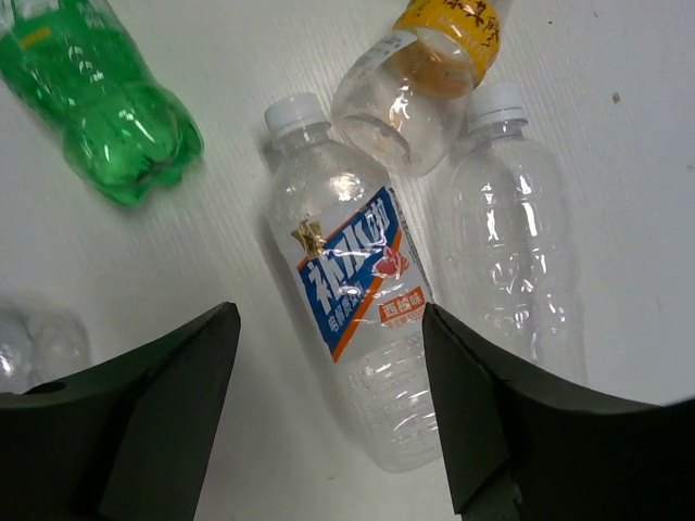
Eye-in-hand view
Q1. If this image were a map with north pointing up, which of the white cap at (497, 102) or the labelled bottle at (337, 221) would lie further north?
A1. The white cap.

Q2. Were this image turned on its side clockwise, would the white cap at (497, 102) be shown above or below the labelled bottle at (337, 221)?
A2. Below.

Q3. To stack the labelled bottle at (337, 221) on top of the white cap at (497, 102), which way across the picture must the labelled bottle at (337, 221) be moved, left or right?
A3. Right.

